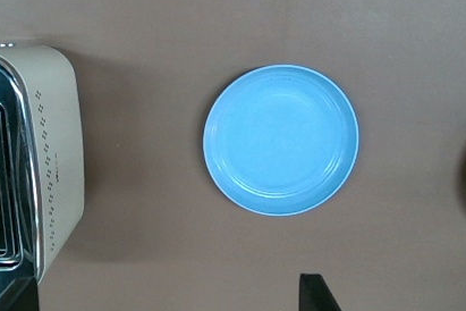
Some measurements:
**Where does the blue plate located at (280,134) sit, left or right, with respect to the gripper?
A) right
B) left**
A) right

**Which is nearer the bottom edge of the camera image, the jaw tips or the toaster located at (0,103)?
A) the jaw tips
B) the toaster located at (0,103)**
A) the jaw tips

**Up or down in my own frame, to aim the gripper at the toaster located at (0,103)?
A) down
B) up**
B) up

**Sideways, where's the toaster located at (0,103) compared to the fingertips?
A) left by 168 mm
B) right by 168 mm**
A) left by 168 mm

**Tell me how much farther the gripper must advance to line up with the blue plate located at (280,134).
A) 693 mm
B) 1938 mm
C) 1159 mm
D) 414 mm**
D) 414 mm

